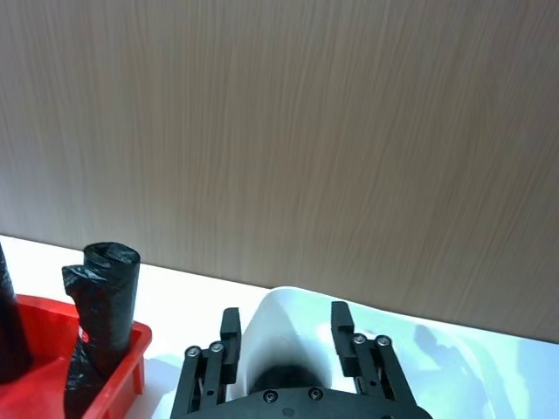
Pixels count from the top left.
- Tell me how far into the scene the spot at (19,202) sits, measured from the camera.
- about 52.0 centimetres
- Tell me how far into the scene the spot at (167,186) sits, measured from the camera.
- about 47.1 centimetres
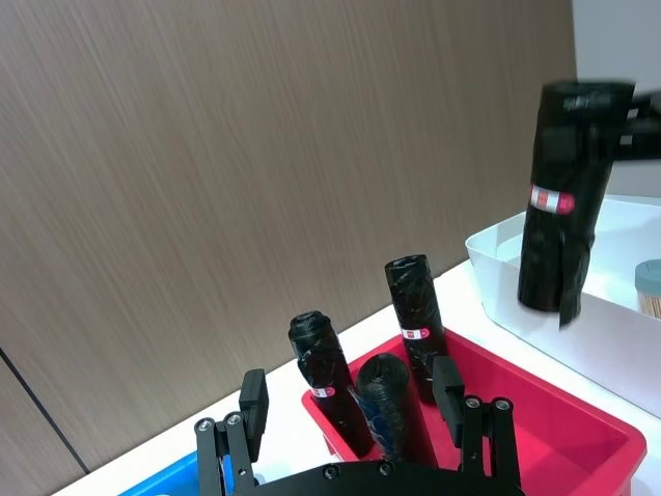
- Tell me how far into the scene the spot at (480,164) sits, measured from the camera.
- about 71.1 centimetres
- Tell me how far into the scene the spot at (350,284) sits, measured from the camera.
- about 63.8 centimetres
